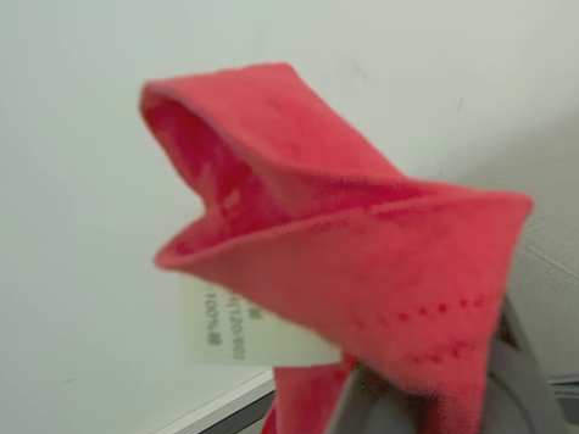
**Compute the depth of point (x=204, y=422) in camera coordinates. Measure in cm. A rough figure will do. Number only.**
75

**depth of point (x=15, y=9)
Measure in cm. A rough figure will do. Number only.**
48

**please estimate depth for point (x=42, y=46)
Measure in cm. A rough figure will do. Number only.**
50

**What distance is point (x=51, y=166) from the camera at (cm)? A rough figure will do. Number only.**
55

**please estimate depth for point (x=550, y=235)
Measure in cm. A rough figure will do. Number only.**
53

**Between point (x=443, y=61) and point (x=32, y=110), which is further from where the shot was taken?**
point (x=443, y=61)

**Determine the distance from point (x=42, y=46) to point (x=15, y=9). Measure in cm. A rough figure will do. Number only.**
3

